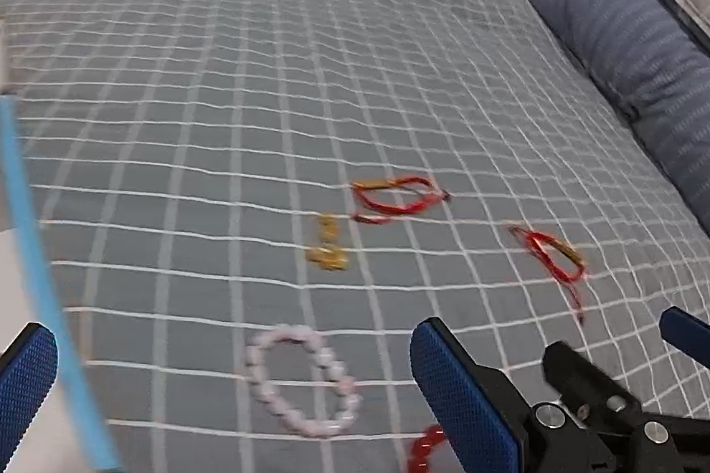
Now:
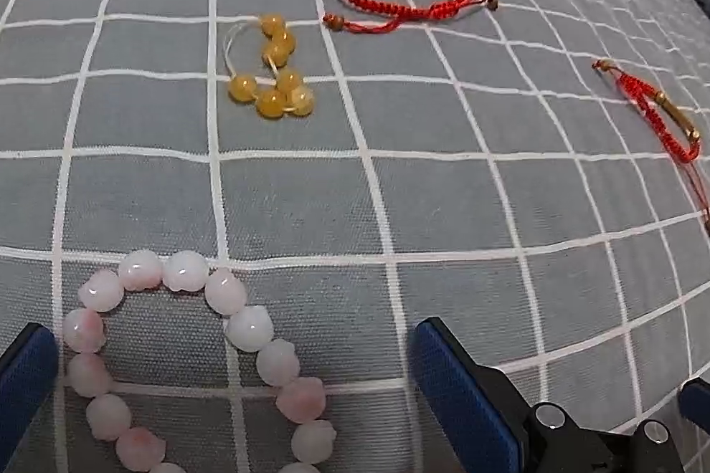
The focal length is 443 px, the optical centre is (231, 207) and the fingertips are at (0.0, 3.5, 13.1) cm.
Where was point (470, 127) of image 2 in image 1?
[421, 274]
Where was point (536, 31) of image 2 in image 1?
[474, 211]
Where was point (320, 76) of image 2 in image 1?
[350, 248]
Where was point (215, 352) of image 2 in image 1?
[311, 366]
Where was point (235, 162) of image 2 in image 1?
[314, 289]
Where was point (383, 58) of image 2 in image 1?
[381, 237]
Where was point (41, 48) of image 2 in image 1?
[205, 217]
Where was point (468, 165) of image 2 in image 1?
[419, 292]
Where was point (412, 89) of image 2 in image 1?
[394, 255]
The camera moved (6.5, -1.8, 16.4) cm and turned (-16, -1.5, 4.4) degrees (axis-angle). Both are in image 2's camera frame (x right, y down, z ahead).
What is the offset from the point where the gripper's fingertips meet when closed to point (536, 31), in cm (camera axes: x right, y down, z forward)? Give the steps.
In image 1: (474, 211)
Lens distortion: too large to triangulate
Estimated depth ≈ 18.8 cm
Right of the camera ≈ 16.9 cm
Down from the camera ≈ -9.8 cm
From the fingertips = (right, down, depth) - fingertips = (16.9, -9.8, 18.8) - (0.0, 3.5, 13.1) = (16.9, -13.3, 5.7) cm
Is that point where the fingertips would close? no
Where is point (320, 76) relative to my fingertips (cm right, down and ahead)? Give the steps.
In image 1: (350, 248)
Lens distortion: small
Without the rotation = (350, 248) rotated by (16, 1.5, -4.4) degrees = (363, 113)
Shift in x = 363 - 320 = 43 px
Pixels from centre = 363 - 231 = 132 px
Depth = (focal length * move right - pixels from centre * move ahead) / shift = (443 * 6.5 - 132 * 16.4) / 43 = (2879.5 - 2164.8) / 43 = 714.7 / 43 = 16.6 cm
Right of the camera ≈ 3.5 cm
Down from the camera ≈ -5.2 cm
From the fingertips = (right, down, depth) - fingertips = (3.5, -5.2, 16.6) - (0.0, 3.5, 13.1) = (3.5, -8.7, 3.5) cm
Is that point where the fingertips would close? no
